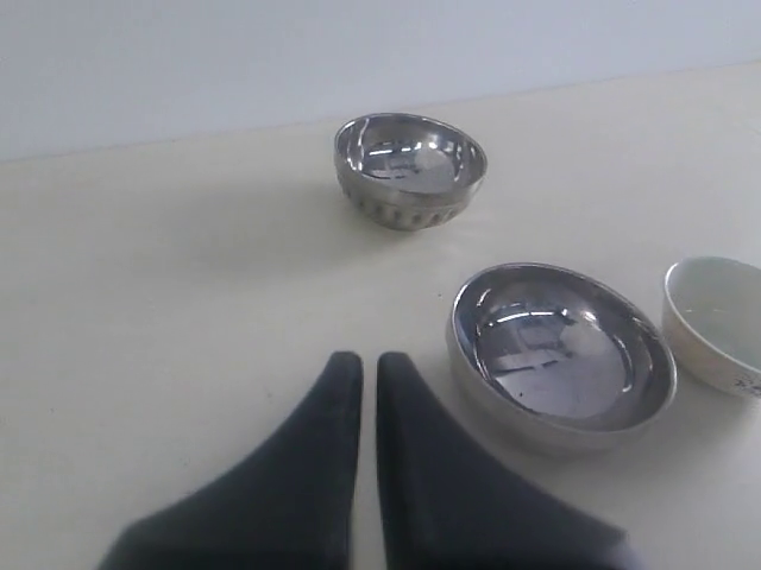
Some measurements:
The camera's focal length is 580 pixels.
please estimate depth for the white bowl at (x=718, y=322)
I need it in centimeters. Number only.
48.6
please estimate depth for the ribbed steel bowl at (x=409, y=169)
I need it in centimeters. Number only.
58.6
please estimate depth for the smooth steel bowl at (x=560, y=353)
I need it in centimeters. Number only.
42.0
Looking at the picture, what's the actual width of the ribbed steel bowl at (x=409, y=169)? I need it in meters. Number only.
0.138
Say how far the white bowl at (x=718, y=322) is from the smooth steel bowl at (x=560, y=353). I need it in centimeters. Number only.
16.4
